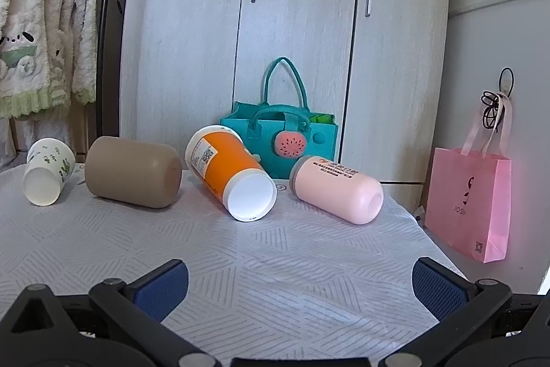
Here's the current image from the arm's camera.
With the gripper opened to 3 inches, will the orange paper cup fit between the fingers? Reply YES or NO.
YES
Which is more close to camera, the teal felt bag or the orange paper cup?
the orange paper cup
